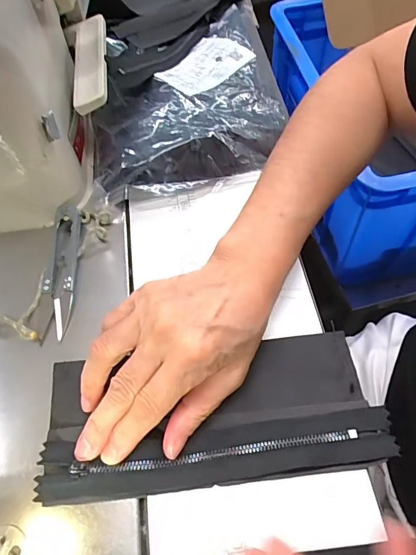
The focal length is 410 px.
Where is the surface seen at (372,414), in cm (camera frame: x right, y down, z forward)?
(9.2, 7.6, 23.0)

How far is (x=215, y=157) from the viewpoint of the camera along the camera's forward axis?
32.3 centimetres

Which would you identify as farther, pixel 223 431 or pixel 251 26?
pixel 251 26

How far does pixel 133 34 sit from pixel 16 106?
19.1 centimetres

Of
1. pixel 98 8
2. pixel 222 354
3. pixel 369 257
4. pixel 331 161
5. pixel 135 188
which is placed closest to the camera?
pixel 222 354

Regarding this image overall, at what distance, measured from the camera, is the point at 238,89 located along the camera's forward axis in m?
0.349

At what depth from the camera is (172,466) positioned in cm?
22.3

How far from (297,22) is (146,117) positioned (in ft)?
1.197

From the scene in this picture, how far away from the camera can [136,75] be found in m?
0.336

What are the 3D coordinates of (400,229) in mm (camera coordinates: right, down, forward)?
(224, -56, 478)

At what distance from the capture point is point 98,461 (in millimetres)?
226

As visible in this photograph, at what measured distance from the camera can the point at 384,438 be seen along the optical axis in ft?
0.727

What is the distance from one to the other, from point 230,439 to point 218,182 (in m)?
0.193

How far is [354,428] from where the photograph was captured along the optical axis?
227mm

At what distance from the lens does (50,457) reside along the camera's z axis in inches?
8.85

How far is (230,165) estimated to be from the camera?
32.7 cm

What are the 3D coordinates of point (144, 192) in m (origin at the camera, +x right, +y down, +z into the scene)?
(-0.049, -0.066, 0.319)

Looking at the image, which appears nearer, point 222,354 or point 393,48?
point 222,354

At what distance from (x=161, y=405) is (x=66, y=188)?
183 mm

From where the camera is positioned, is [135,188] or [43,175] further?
[135,188]

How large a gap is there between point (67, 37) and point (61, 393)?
0.284m

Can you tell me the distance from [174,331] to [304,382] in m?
0.091

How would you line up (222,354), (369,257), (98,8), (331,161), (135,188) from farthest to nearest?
(369,257) → (98,8) → (135,188) → (331,161) → (222,354)
